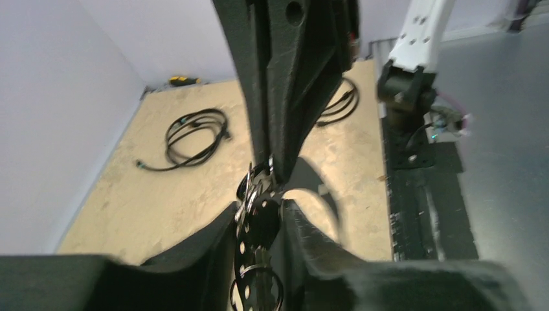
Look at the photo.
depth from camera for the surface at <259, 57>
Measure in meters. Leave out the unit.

0.129

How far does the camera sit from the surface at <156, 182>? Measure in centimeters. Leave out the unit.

65.7

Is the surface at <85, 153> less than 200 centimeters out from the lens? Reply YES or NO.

YES

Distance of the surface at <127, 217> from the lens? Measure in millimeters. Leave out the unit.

619

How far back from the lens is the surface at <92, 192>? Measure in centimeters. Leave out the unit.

70.3

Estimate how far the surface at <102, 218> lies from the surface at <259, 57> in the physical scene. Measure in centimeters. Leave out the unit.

67.5

